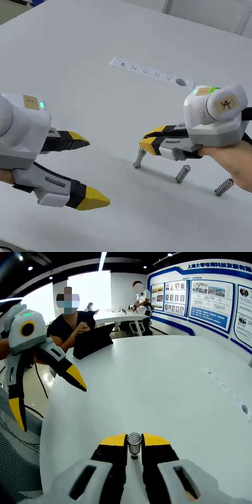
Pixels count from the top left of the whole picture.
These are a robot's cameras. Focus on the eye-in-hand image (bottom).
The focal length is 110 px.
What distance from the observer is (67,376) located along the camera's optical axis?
0.546 ft

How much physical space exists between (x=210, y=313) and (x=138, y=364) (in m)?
2.335

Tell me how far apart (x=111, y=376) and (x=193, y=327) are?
8.804 ft

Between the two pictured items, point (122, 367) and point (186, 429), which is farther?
point (122, 367)

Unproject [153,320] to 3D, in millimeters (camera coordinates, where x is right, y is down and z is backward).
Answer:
(1019, -2300, -3854)

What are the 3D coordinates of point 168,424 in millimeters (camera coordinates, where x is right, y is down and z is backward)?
(92, 102, -213)

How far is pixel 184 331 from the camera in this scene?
2467mm

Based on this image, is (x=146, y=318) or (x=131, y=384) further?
(x=146, y=318)

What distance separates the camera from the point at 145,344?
58.7cm

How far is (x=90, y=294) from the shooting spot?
3.129 meters

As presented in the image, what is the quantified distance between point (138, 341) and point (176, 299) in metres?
2.927

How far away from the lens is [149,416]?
236 mm

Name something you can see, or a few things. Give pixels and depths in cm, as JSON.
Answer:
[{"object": "white power strip", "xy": [226, 390], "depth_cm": 27.5}, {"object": "small spring", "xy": [134, 445], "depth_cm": 9.9}]

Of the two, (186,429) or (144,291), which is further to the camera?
(144,291)

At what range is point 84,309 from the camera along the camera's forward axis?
326.1cm

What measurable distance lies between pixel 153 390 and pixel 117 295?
4.501 meters

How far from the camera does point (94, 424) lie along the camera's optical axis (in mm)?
224

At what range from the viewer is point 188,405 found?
0.249 m
